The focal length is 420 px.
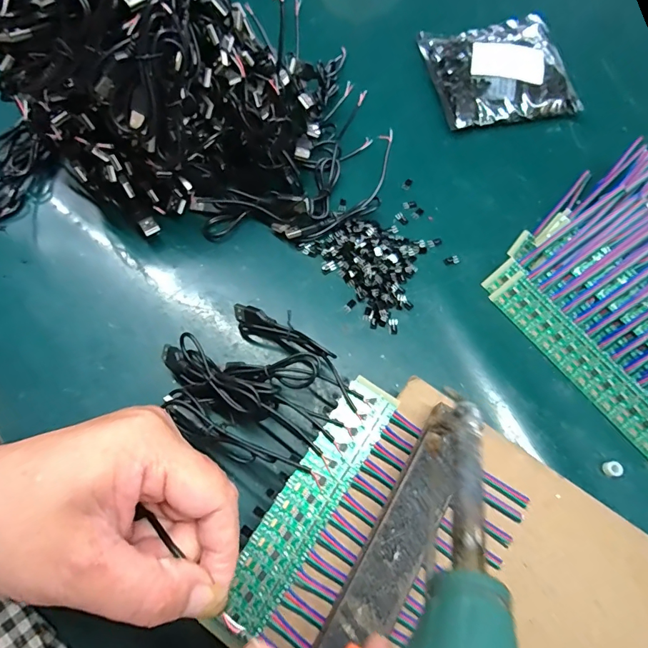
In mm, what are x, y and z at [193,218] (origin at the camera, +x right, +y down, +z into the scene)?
(-113, -92, 366)

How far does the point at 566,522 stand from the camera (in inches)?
10.21

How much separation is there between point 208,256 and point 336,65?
252mm

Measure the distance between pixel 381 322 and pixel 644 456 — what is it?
0.693ft

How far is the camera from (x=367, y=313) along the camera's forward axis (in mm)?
343

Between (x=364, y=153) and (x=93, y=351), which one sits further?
(x=364, y=153)

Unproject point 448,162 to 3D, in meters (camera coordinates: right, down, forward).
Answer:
(0.120, -0.155, 0.407)

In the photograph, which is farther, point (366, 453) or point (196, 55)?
point (196, 55)

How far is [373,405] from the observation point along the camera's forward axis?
0.919 ft

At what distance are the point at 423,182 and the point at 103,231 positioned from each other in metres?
0.29

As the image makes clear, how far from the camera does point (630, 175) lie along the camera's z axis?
0.34 meters

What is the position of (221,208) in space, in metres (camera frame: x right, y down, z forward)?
(-0.089, -0.100, 0.366)

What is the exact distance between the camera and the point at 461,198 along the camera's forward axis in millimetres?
394

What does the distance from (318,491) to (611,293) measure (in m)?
0.26

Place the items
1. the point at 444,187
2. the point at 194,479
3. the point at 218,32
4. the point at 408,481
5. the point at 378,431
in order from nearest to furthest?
the point at 194,479 < the point at 408,481 < the point at 378,431 < the point at 218,32 < the point at 444,187

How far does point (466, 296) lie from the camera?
354mm

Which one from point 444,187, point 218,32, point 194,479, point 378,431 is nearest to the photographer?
point 194,479

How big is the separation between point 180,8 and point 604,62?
440mm

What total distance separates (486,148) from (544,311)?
0.587 ft

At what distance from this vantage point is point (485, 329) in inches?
13.50

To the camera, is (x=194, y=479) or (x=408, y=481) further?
(x=408, y=481)

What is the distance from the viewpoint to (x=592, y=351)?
0.33 meters

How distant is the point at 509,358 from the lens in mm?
331
